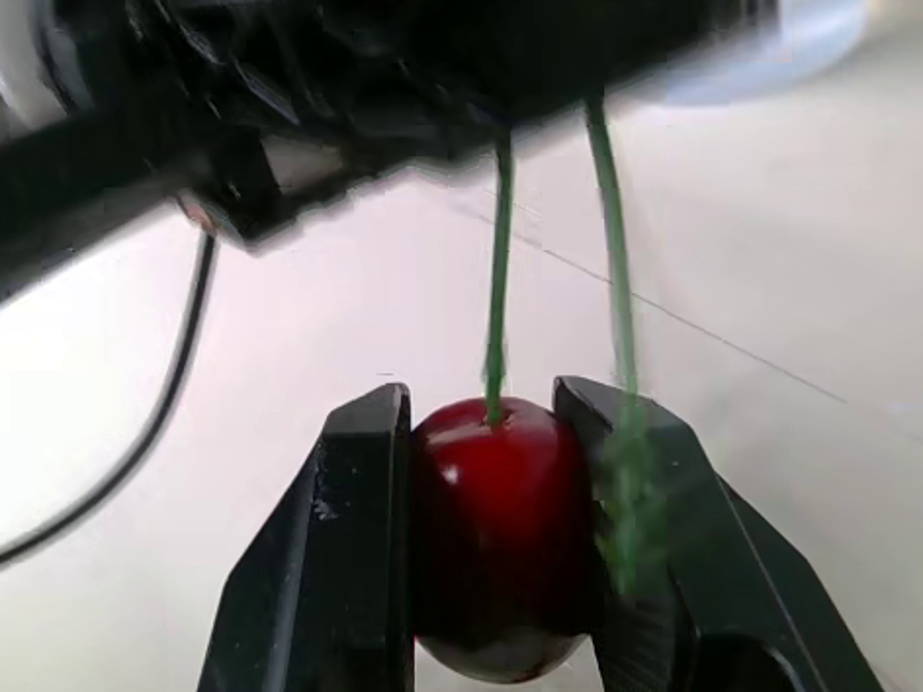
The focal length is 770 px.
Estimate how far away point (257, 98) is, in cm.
9.6
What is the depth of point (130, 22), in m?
0.10
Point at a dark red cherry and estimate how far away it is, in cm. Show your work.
Pixel: (499, 530)
Edges: (505, 397), (505, 683)
Apparent size = 683 - 397 = 286 px
True size ~ 3.0 cm
Depth = focal length * true size / apparent size = 770 * 3.0 / 286 = 8.1 cm
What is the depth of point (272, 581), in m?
0.06
